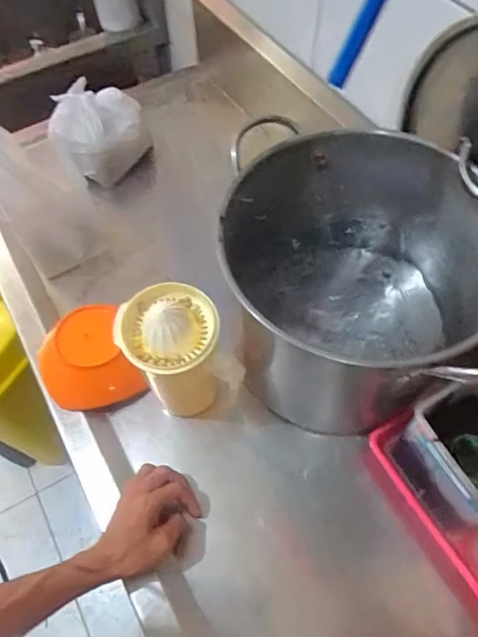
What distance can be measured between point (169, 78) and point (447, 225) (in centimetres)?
68.1

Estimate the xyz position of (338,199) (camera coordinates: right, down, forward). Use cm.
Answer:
(13.7, -16.3, 65.4)

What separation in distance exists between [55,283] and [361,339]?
51.5 cm

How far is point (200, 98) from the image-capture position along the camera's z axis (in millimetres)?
1038

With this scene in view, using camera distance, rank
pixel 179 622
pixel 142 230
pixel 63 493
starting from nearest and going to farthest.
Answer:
pixel 179 622, pixel 142 230, pixel 63 493

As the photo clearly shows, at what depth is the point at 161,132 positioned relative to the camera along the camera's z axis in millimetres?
925

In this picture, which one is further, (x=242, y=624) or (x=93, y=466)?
(x=93, y=466)

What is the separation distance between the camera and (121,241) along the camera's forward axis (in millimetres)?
835

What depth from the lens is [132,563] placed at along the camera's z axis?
1.611 ft

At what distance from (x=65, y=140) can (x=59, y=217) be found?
163 mm

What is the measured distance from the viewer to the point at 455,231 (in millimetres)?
593

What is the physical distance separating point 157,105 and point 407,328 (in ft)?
2.639

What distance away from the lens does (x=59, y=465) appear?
4.621 feet

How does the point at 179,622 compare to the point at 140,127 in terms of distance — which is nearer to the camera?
the point at 179,622

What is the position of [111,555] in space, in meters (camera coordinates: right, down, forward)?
(-0.140, 0.262, 0.489)

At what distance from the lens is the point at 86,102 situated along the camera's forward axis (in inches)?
35.11

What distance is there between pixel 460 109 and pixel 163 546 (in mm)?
593

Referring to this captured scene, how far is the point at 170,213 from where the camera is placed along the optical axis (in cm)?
90.7

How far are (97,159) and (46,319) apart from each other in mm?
327

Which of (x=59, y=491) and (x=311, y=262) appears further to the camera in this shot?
(x=59, y=491)

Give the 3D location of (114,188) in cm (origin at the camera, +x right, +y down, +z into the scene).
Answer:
(-24.4, -25.2, 92.2)

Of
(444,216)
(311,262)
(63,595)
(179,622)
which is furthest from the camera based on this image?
(311,262)

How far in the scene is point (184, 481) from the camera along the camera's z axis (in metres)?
0.581
